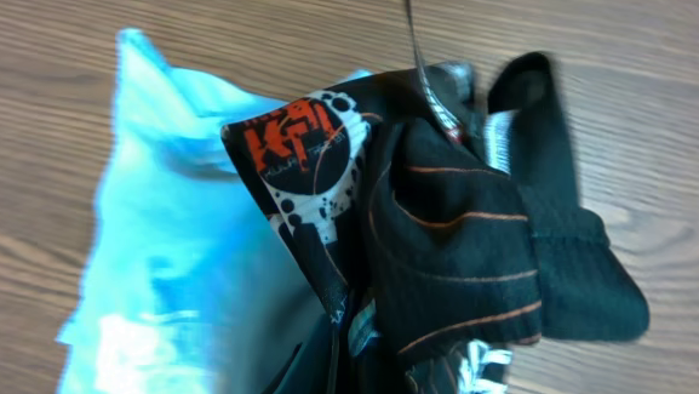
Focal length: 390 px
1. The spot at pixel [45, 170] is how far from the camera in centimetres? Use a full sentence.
The range from the camera to the spot at pixel [45, 170] is 26.6 centimeters.
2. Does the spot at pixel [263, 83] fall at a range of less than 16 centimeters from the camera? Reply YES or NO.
NO
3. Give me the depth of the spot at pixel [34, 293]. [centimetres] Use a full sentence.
The depth at the spot at pixel [34, 293] is 26.3 centimeters.
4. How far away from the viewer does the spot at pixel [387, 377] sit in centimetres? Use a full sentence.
The camera sees the spot at pixel [387, 377] at a depth of 6.4 centimeters.
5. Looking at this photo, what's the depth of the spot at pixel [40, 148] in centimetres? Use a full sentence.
From the lens, the spot at pixel [40, 148] is about 26.7 centimeters away.
